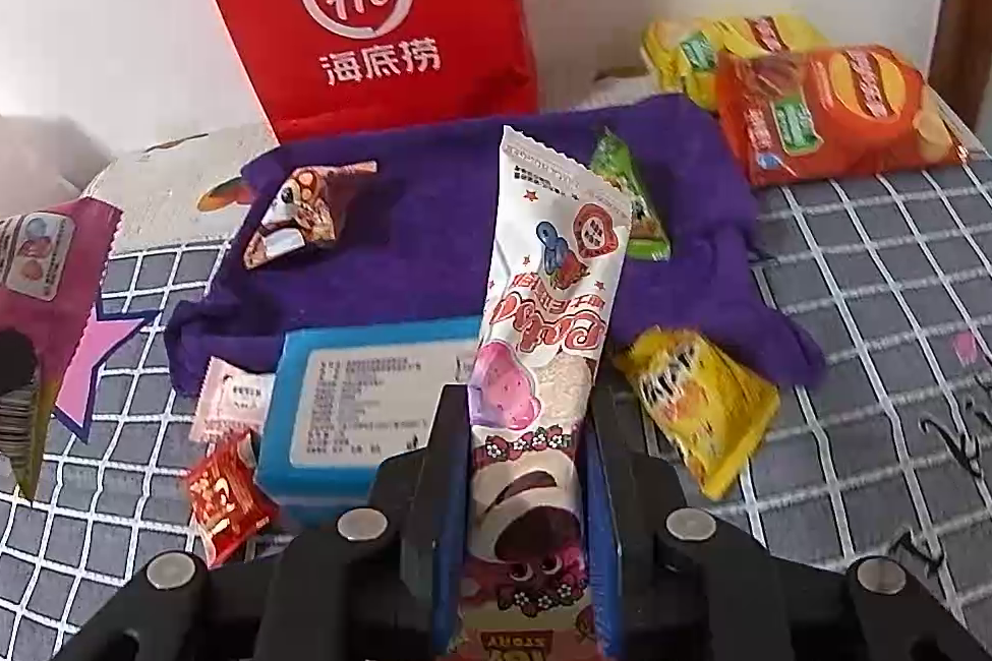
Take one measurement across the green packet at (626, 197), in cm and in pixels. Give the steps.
Actual size ≈ 8.4 cm
Edges: (600, 138), (654, 259)
Size in pixels = √((654 − 600)² + (259 − 138)²) = 133 px
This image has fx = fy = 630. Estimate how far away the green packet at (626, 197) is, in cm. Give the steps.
Depth = focal length × actual size ÷ size in pixels = 630 × 8.4 ÷ 133 = 39.8 cm
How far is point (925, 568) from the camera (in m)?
0.22
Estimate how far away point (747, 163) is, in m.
0.41
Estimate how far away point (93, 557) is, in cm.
27.4
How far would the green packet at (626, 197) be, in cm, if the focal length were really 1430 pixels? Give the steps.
Depth = focal length × actual size ÷ size in pixels = 1430 × 8.4 ÷ 133 = 90.3 cm
